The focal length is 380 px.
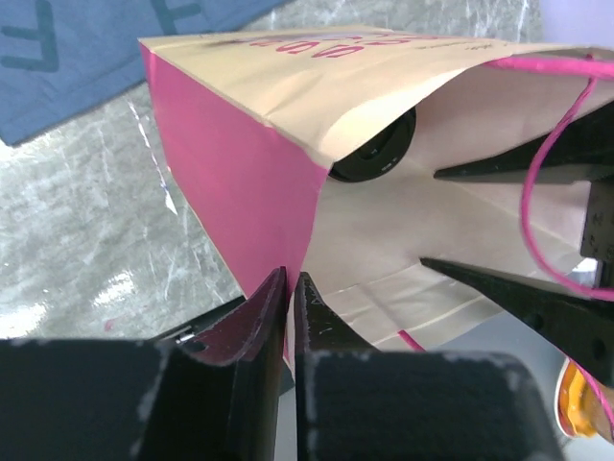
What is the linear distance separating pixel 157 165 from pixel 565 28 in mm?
633

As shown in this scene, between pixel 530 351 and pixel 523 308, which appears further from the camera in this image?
pixel 530 351

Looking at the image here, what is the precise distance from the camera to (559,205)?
0.687ft

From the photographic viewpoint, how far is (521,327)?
0.624 metres

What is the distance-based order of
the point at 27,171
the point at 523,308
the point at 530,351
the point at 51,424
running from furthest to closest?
the point at 530,351
the point at 27,171
the point at 523,308
the point at 51,424

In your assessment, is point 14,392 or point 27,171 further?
point 27,171

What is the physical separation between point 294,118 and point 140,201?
277mm

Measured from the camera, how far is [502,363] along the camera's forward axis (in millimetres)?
34

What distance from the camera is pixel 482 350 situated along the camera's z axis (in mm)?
584

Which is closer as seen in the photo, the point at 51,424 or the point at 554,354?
the point at 51,424

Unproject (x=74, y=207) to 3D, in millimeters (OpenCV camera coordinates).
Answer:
(-199, -22, 321)

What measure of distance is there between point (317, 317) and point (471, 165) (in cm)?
14.3

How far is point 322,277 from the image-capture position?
0.232 m

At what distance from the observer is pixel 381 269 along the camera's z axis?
0.236m

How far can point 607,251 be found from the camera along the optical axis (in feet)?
0.532

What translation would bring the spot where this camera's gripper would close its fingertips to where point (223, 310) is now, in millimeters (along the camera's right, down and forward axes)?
(-80, 63, 242)

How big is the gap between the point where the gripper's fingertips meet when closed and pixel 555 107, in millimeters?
166

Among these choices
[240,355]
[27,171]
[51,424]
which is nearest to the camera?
[51,424]

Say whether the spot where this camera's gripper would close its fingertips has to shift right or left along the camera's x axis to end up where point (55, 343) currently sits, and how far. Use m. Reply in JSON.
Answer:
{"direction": "left", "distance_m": 0.017}

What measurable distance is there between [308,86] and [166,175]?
26.8 centimetres

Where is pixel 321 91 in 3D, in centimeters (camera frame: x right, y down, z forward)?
(0.5, -4.3, 11.4)

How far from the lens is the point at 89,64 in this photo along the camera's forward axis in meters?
0.308

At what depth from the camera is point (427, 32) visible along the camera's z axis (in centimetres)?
46.7

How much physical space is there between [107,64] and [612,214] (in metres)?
0.364

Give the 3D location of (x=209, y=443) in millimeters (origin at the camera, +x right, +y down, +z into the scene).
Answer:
(-12, 25, 45)

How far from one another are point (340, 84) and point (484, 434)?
10.3 cm

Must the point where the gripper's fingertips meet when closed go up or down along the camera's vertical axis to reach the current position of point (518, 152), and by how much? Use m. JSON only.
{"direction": "up", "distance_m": 0.055}
